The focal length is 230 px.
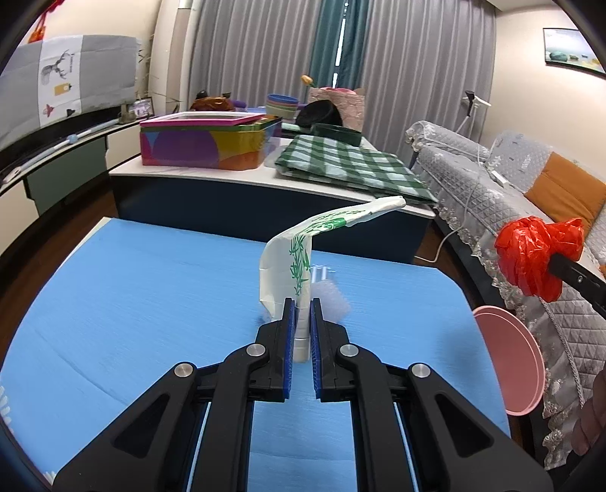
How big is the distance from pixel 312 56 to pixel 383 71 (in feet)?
2.10

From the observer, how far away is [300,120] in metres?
0.67

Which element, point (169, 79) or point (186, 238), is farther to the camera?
point (169, 79)

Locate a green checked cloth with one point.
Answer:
(348, 166)

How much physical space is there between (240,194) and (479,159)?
75.08 inches

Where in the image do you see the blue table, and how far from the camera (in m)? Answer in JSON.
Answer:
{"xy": [132, 288], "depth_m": 0.250}

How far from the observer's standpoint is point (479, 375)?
205 mm

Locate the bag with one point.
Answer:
(538, 253)

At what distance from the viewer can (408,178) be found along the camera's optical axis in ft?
1.23

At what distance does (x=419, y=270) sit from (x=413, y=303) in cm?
8.5

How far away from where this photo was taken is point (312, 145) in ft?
1.54

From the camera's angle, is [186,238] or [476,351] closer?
[476,351]

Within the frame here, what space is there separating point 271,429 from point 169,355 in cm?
12.7

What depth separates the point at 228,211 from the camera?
1.138 ft

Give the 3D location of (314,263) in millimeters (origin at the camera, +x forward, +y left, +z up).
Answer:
(342, -16, -25)

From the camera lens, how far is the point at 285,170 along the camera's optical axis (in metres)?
0.33

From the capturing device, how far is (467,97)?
54.67 inches

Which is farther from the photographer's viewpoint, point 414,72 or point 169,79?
point 414,72

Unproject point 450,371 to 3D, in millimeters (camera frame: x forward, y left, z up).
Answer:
(214, -181, -154)

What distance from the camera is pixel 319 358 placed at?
73 mm

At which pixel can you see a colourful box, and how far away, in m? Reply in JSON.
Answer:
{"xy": [208, 144], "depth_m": 0.322}
